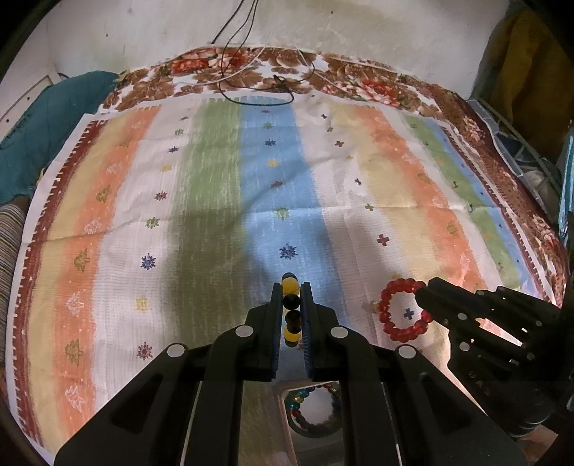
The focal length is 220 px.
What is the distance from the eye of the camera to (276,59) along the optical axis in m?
0.60

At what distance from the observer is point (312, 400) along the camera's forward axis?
0.19 meters

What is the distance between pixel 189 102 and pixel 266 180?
35.9cm

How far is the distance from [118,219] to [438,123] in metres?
1.00

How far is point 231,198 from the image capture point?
31.6cm

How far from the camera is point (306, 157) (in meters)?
0.39

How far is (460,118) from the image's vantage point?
678mm

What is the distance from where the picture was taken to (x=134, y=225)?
0.864 feet

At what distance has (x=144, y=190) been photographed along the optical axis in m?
0.30

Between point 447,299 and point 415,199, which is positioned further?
point 415,199

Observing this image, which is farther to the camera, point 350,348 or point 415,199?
point 415,199

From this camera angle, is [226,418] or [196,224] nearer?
[226,418]

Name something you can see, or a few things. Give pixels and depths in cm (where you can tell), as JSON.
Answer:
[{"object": "red bracelet", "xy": [404, 310]}, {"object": "box", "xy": [312, 412], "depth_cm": 18.2}]

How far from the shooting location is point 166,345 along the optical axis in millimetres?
194

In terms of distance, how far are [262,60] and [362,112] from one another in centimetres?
41.6

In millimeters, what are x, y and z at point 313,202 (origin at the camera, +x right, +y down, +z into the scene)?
(33, -51, 328)

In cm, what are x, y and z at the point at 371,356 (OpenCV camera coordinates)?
(2.7, 4.1, 6.3)

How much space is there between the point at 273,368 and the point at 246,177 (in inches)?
12.43
